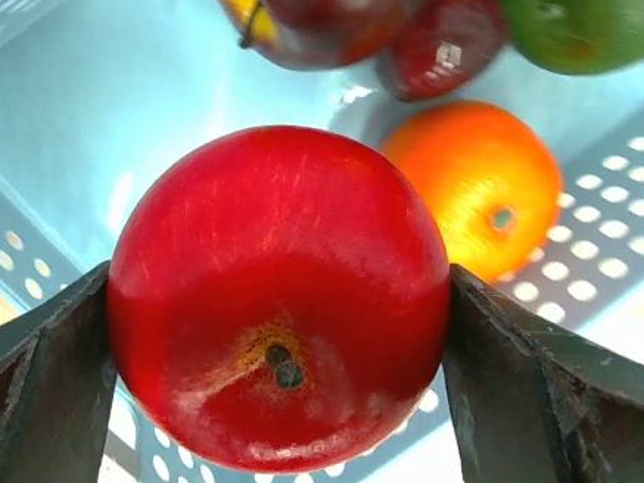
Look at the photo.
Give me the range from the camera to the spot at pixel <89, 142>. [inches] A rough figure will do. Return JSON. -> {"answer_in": 9}
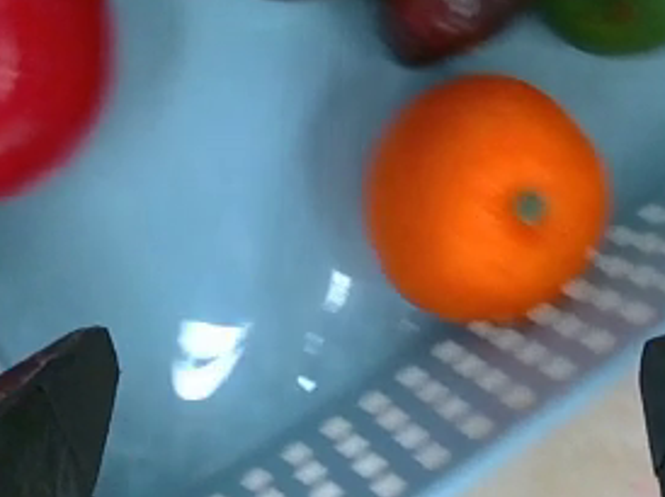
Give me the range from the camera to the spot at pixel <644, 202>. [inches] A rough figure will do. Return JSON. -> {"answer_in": 13}
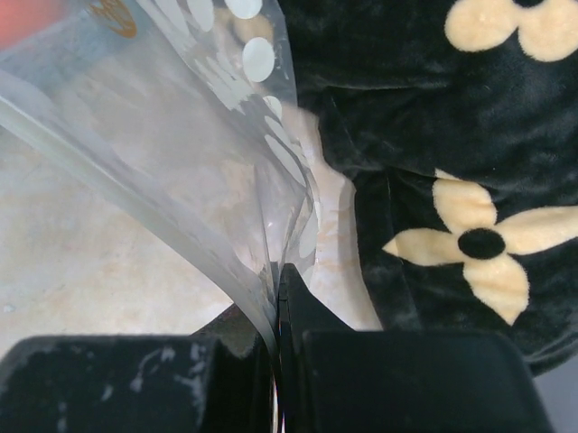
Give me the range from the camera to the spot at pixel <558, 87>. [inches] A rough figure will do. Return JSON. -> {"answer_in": 10}
